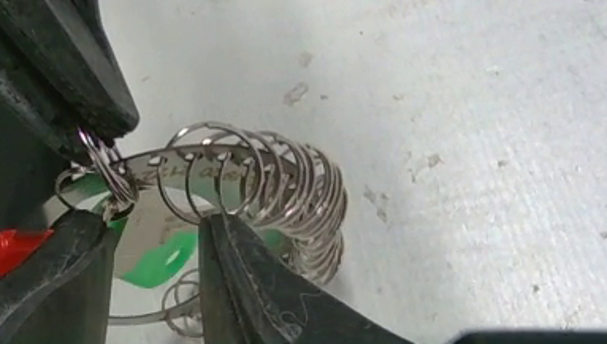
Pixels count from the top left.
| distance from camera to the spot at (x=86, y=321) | 11.7 centimeters |
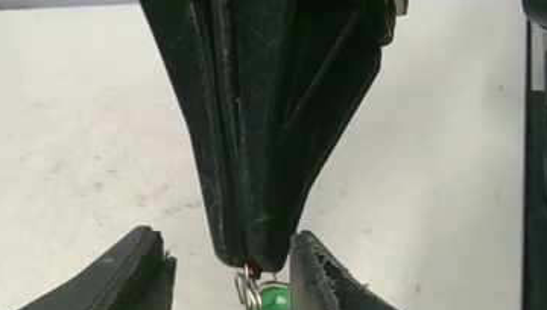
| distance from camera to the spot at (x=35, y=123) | 62.3 centimeters |
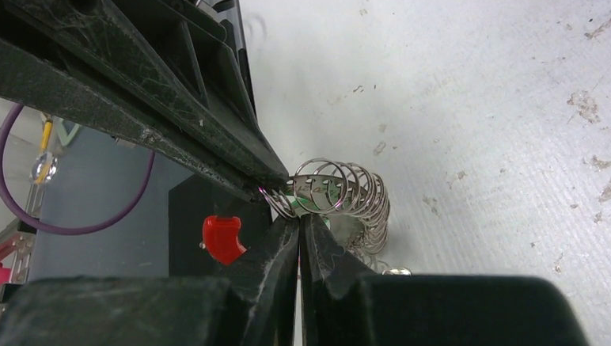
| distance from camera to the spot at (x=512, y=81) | 21.9 centimeters |
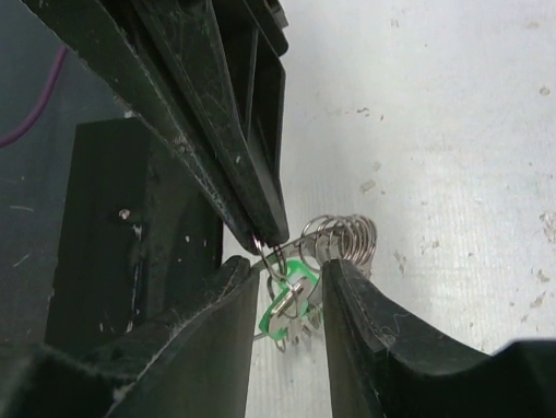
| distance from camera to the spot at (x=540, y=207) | 30.8 centimeters |
